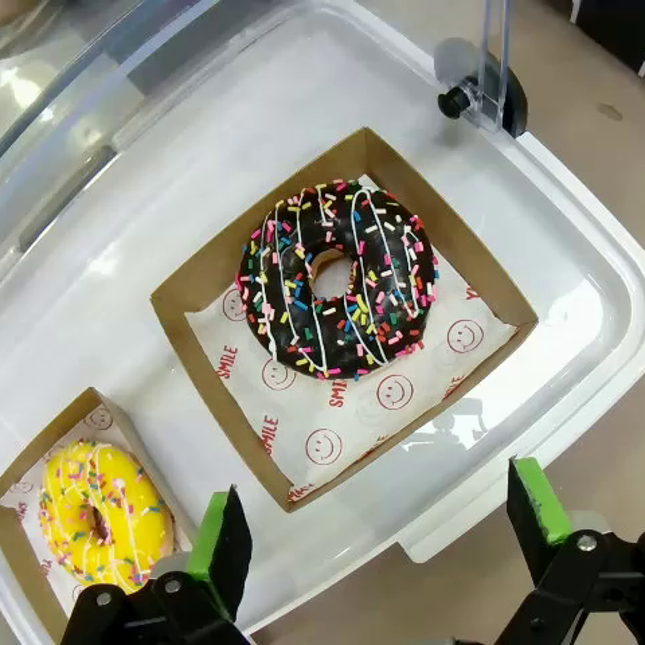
the yellow donut at (106, 523) range from camera (centimeters) = 21.8
distance camera to the sprinkled donut at (341, 336) (centimeters) = 21.0
depth reading for the shallow brown cardboard tray at (195, 285) (centimeters) = 24.6
